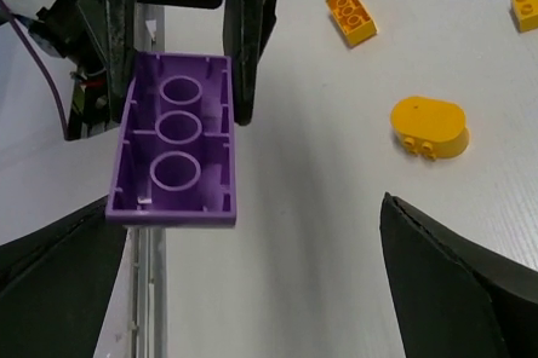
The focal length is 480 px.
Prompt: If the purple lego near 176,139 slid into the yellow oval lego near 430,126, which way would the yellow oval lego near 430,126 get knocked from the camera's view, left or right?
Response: Right.

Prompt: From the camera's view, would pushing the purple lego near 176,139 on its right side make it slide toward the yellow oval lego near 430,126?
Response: No.

